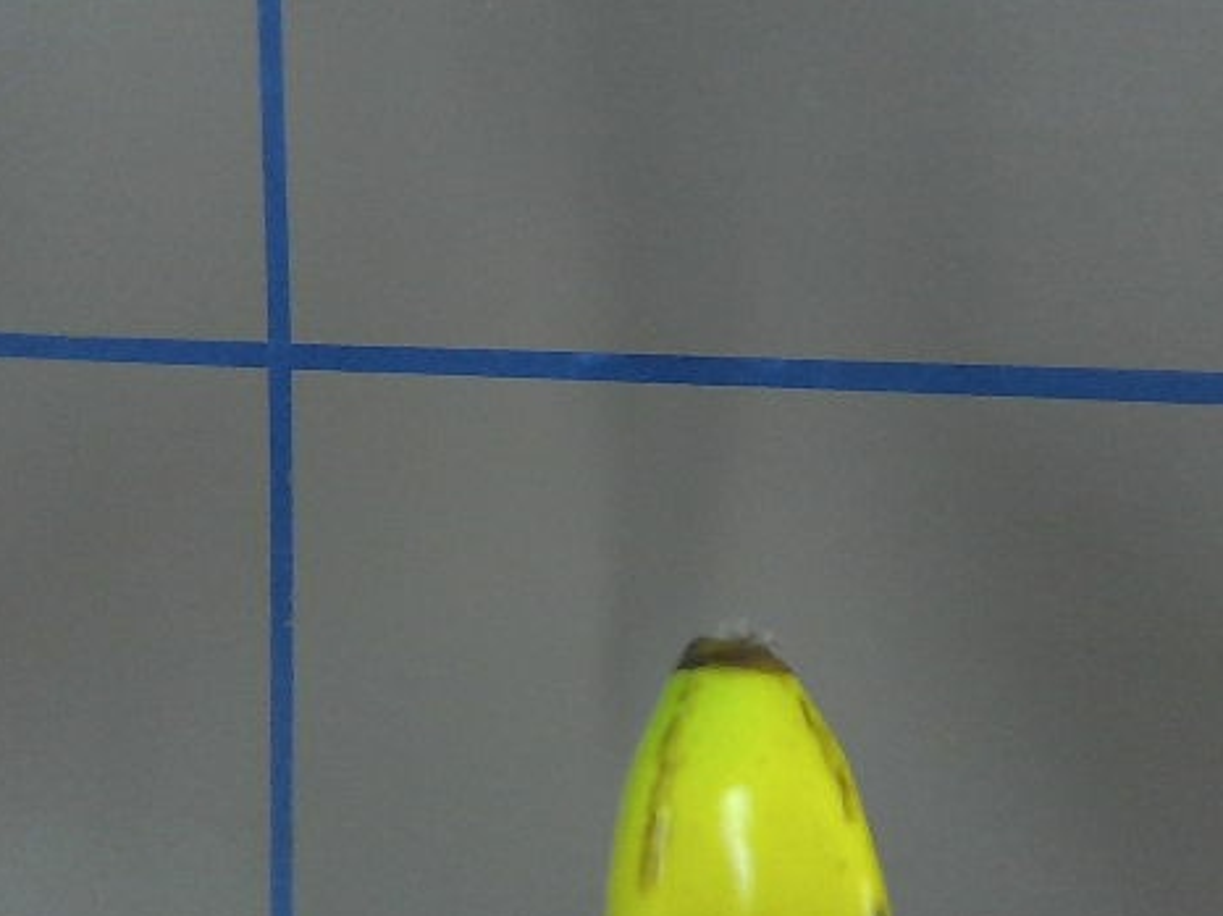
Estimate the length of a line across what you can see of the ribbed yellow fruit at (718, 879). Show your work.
Real size ~ 3.3 cm
Opposite edges: (610, 879), (883, 879)
Size in the image = 883 - 610 = 273 px
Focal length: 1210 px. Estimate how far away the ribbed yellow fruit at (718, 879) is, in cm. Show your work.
Distance = focal length * real size / size in the image = 1210 * 3.3 / 273 = 14.6 cm
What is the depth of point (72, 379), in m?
0.492
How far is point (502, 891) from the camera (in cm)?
45.8
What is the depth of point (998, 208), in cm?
38.4
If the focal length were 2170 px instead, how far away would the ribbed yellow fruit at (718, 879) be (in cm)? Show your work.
Distance = focal length * real size / size in the image = 2170 * 3.3 / 273 = 26.2 cm
